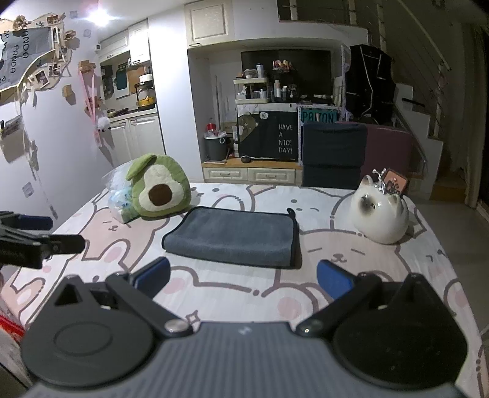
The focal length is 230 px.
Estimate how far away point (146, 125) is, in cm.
231.0
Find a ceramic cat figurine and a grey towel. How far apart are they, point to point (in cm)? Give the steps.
Ceramic cat figurine: at (381, 216), depth ~ 44.6 cm
Grey towel: at (223, 235), depth ~ 53.1 cm
Offset in the image plane ~ 36.0 cm
Depth offset = 53.1 - 44.6 = 8.5 cm
Straight-line distance = sqrt(offset in the image plane**2 + depth offset**2) = sqrt(36.0**2 + 8.5**2) = 37.0 cm
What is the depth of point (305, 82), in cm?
207.7
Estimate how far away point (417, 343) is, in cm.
3.8
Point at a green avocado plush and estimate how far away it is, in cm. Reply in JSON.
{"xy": [160, 183], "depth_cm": 61.0}
